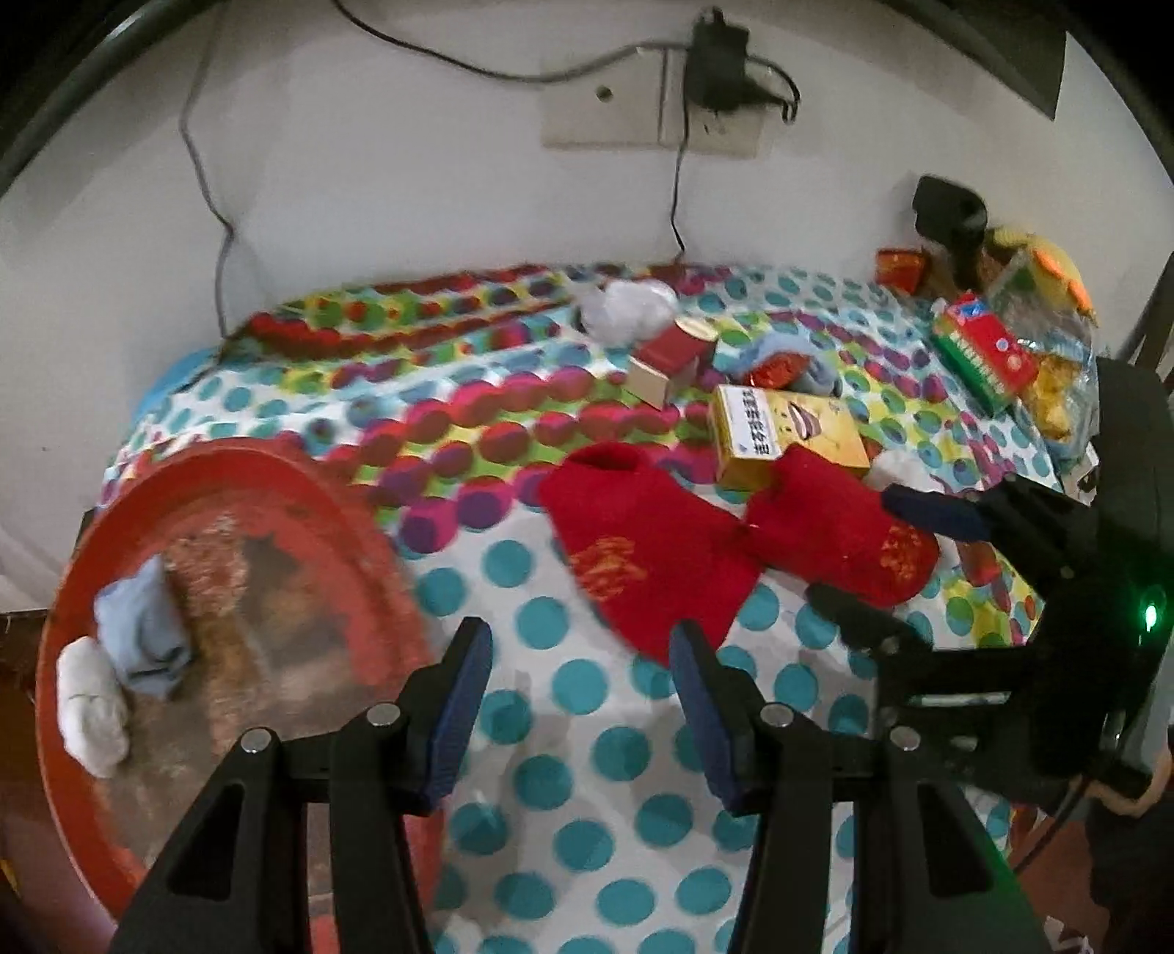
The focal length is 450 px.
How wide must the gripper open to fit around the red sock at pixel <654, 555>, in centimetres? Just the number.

5.9

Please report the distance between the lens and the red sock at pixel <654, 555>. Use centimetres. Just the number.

16.8

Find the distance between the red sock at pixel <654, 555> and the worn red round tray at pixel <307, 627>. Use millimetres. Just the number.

168

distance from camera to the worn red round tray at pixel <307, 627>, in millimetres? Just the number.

187

